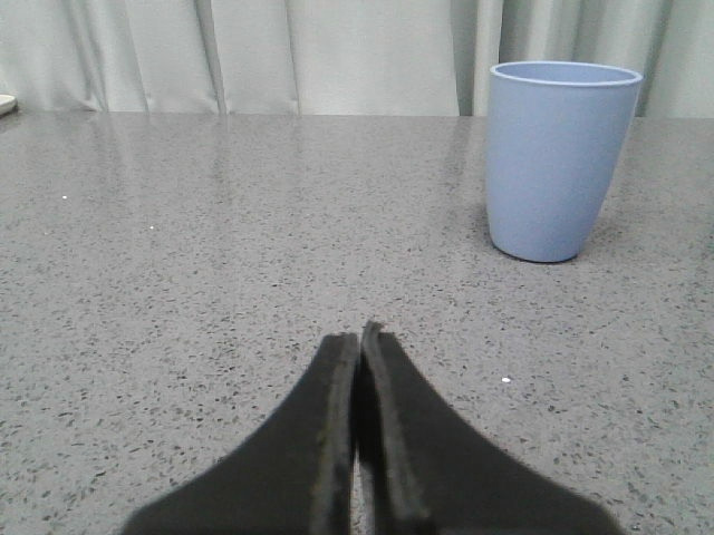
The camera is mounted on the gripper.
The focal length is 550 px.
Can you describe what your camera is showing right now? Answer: A cup stands on a speckled grey surface with pale curtain-like material behind it, and dark gripper fingers reach in from the bottom of the view.
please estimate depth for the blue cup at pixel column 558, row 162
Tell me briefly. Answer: The camera is 11.3 in from the blue cup at pixel column 558, row 162.
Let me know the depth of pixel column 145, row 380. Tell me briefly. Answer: Close to 9.0 in.
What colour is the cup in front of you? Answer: The cup is pale blue.
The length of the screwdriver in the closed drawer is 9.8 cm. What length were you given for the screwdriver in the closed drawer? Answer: The screwdriver's length is 9.8 cm.
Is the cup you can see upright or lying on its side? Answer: The cup is standing upright.
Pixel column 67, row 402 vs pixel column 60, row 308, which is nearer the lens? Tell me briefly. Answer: I'd say pixel column 67, row 402.
